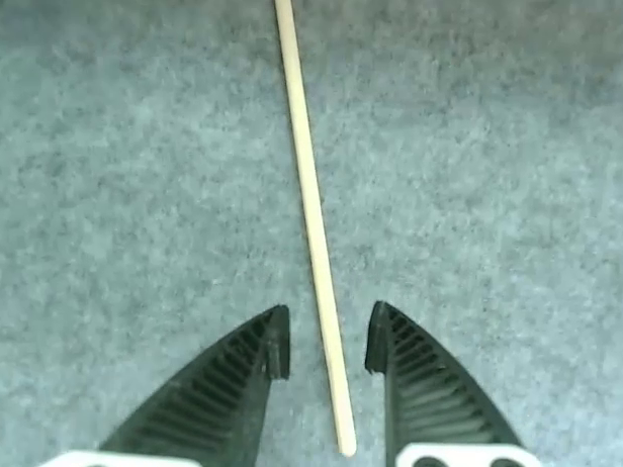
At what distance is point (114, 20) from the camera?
17.0cm

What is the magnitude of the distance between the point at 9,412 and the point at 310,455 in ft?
0.313

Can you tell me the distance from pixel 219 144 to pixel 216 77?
26 millimetres

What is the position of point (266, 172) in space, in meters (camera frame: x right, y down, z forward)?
(-0.016, -0.022, 0.164)

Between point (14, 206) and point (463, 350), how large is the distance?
16.3 centimetres

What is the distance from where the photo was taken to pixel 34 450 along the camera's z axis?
144mm

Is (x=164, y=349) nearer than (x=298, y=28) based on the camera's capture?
Yes

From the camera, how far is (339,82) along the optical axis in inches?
6.82

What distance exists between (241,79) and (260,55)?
12 mm

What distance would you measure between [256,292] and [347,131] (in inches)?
2.69

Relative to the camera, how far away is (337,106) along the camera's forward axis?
172 millimetres

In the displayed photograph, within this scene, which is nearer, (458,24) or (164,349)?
(164,349)

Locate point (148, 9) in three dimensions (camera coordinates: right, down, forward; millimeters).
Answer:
(-61, -83, 172)

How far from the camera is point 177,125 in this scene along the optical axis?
166mm

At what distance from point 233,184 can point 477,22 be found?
11.8cm

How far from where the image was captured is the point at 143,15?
6.75 inches

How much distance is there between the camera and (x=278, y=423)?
0.149 metres

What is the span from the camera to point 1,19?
0.167 metres

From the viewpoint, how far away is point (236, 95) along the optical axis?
168 mm

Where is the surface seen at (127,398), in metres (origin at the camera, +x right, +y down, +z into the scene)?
(-0.059, 0.053, 0.149)
